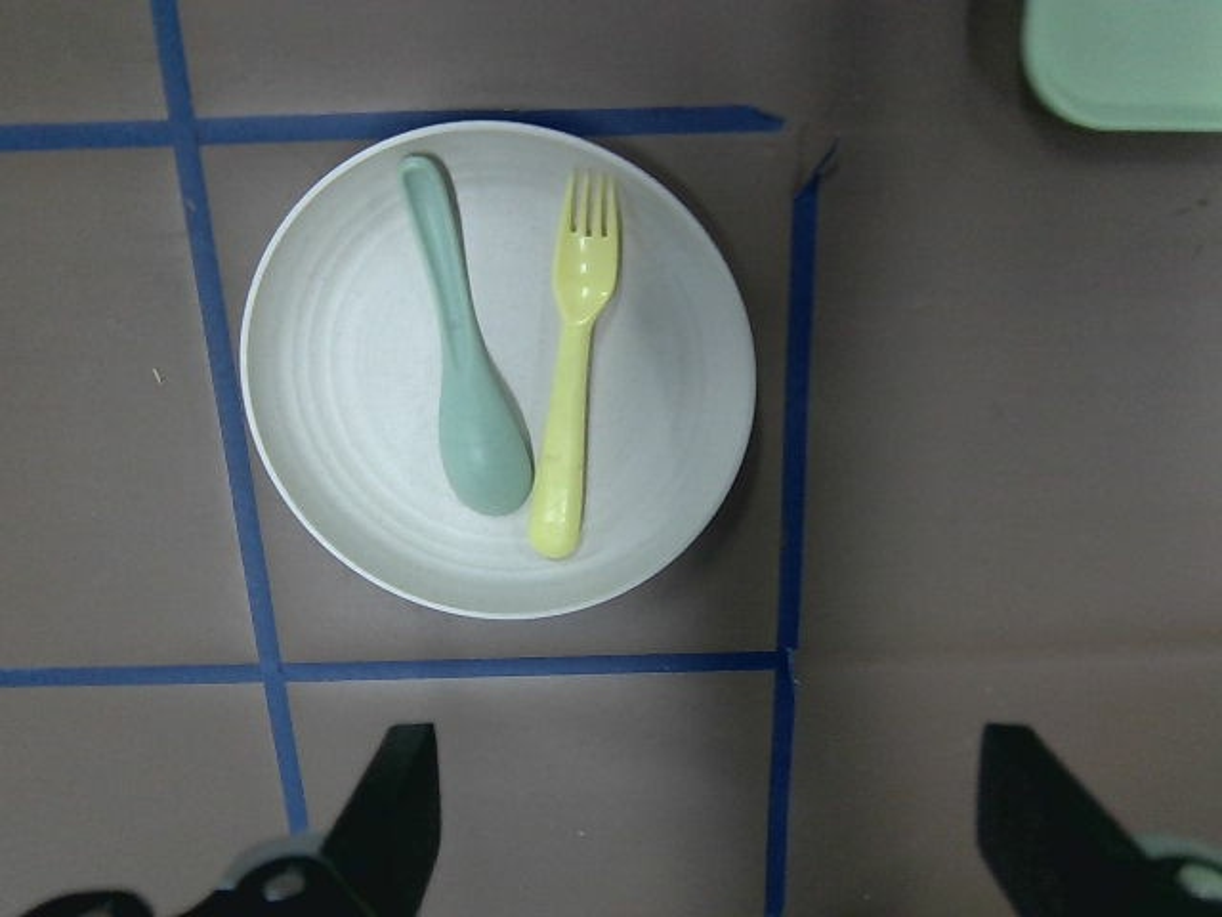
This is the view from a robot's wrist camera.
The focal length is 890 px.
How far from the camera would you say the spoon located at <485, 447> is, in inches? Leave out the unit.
15.1
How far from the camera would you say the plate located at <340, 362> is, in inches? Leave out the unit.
14.9
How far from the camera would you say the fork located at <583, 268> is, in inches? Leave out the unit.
14.3
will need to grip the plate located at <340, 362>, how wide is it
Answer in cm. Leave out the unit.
21.2
